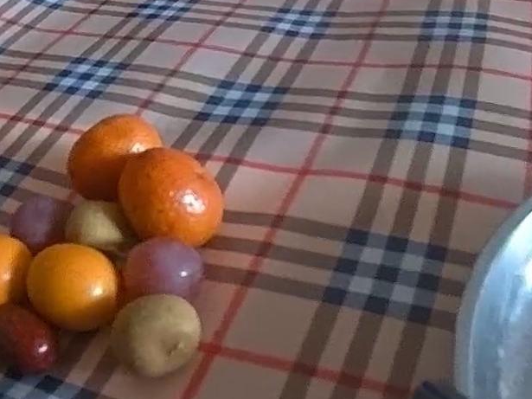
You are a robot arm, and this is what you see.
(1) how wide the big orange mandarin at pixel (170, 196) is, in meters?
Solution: Approximately 0.042 meters.
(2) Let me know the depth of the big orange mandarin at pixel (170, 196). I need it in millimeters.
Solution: 245 millimeters or so.
